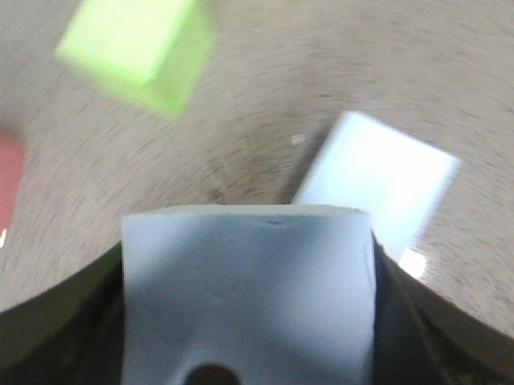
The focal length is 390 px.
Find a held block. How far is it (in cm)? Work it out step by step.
Position in the image: (247, 293)
Opposite edges: (124, 294), (375, 294)
Size in pixels = 375 - 124 = 251 px
True size ≈ 5.7 cm
Depth = focal length * true size / size in pixels = 390 * 5.7 / 251 = 8.9 cm
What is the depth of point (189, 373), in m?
0.086
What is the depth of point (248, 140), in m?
0.268
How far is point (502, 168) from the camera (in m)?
0.246
